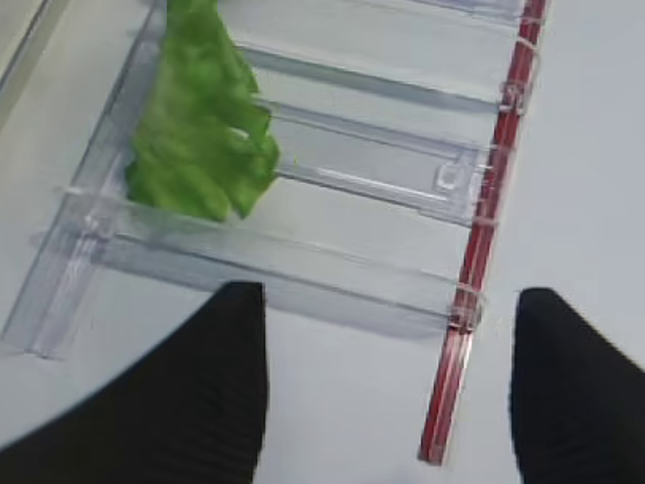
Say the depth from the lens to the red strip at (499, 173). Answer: ~35.0 centimetres
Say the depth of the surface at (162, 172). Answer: ~32.5 centimetres
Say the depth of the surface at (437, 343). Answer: ~33.0 centimetres
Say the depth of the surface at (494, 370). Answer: ~32.4 centimetres
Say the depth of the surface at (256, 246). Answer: ~34.9 centimetres
